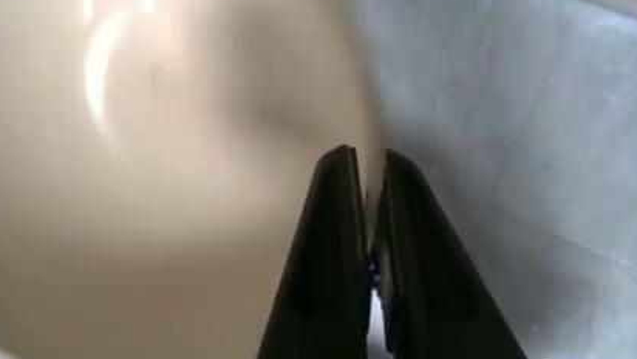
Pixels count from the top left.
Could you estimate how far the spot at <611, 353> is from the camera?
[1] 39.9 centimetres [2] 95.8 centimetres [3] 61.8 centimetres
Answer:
[3] 61.8 centimetres
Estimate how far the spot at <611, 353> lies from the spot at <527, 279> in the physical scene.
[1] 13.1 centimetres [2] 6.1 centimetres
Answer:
[1] 13.1 centimetres
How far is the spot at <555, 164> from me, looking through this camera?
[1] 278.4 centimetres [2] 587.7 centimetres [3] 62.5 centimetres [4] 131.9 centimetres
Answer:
[3] 62.5 centimetres
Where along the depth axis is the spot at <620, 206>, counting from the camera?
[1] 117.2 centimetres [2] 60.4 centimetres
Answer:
[2] 60.4 centimetres
